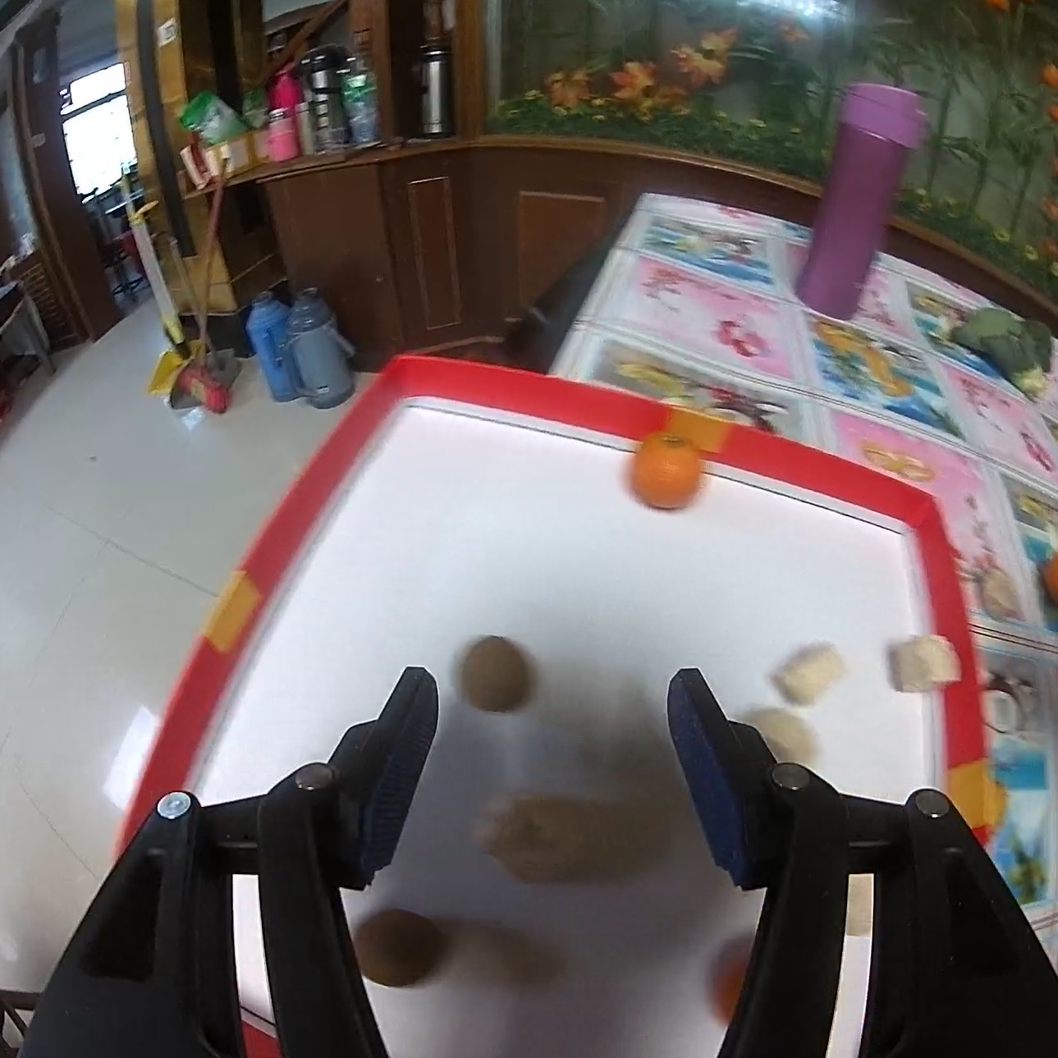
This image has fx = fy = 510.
For the purple bottle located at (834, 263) versus the small orange located at (665, 463) in the camera frame, the vertical direction is up.
Moving the small orange located at (665, 463) over to the purple bottle requires a horizontal shift in the frame to the right.
Along the camera's depth axis, the small orange located at (665, 463) relative to the purple bottle is closer.
